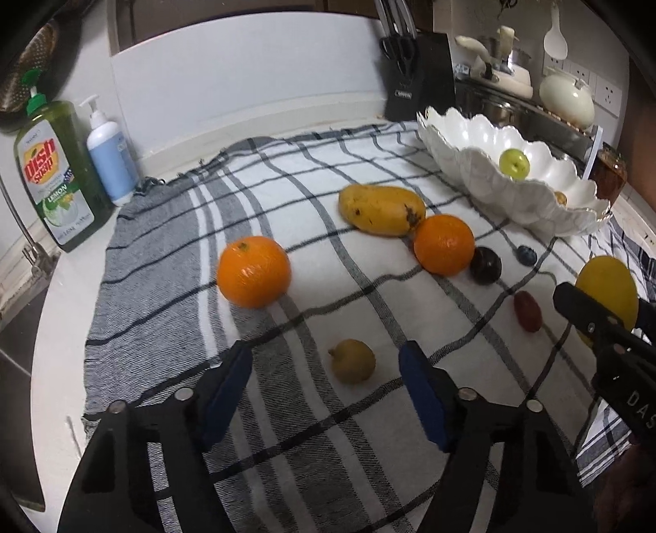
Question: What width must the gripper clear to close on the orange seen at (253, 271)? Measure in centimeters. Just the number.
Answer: 4.6

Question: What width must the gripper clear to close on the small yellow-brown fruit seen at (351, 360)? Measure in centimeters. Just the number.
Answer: 2.2

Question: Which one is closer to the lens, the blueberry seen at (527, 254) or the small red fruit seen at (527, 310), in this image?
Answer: small red fruit

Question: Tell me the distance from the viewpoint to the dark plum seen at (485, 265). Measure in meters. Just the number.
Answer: 0.153

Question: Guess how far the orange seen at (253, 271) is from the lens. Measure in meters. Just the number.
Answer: 0.139

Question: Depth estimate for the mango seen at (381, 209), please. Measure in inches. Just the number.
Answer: 6.9

